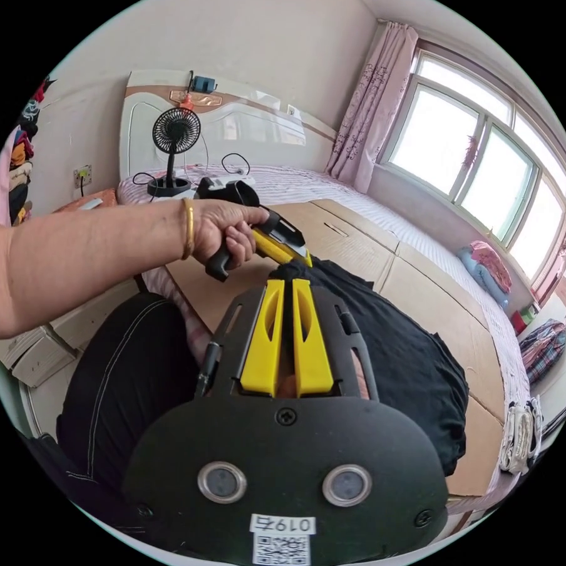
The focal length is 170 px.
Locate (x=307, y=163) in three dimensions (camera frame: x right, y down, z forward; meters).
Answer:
(0.335, -1.630, 2.052)

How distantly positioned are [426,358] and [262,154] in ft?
6.46

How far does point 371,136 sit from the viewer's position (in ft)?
5.99

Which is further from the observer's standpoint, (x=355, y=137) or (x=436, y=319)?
(x=355, y=137)

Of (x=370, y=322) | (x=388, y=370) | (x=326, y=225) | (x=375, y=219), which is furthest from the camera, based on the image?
(x=375, y=219)

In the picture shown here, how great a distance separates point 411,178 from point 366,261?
2.64 metres

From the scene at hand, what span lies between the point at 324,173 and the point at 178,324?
2944 millimetres

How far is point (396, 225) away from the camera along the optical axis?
1565 millimetres

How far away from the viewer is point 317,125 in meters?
1.76

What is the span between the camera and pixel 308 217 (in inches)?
35.85

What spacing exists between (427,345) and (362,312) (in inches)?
9.81

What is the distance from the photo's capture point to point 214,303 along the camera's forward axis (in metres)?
0.38

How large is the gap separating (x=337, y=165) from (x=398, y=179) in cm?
98.8

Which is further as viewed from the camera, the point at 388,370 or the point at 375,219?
the point at 375,219

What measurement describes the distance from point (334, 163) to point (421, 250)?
197.1cm

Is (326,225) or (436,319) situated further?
(326,225)

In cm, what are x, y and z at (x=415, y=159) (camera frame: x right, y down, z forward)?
(214.6, -198.9, 192.8)

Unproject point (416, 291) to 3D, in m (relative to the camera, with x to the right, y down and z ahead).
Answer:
(0.612, 0.040, 0.667)

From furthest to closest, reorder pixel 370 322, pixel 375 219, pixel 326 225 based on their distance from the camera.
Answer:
pixel 375 219 > pixel 326 225 > pixel 370 322

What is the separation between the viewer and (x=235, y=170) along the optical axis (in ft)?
4.01

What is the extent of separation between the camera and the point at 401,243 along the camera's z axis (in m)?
1.10

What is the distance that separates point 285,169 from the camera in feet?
5.70

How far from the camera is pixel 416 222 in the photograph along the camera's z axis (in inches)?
85.58
